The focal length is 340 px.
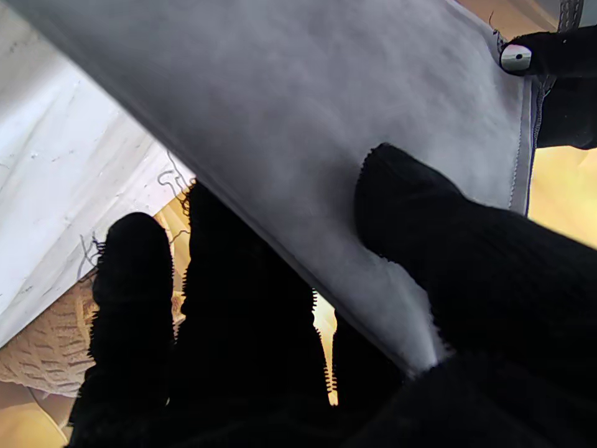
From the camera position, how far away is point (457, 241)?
0.070 meters

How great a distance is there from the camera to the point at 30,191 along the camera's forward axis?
209 millimetres

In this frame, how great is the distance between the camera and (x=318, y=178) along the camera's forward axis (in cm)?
10.2

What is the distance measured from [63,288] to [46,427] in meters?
0.194

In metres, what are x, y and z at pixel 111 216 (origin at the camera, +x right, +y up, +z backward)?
(-0.204, 0.009, -0.361)

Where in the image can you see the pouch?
(326, 113)

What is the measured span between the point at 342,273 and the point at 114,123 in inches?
7.84

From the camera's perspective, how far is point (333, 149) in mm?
108

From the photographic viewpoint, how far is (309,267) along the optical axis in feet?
0.304

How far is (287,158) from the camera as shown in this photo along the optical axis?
0.099 meters

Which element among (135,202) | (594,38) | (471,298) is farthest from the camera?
(135,202)

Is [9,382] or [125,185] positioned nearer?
[125,185]

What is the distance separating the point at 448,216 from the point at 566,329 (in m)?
0.029

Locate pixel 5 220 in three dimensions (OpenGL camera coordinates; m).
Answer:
(-0.192, 0.002, -0.213)

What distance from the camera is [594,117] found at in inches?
8.27

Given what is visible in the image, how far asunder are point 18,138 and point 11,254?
0.476 ft

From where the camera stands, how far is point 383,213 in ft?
0.288

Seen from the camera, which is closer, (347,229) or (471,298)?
(471,298)
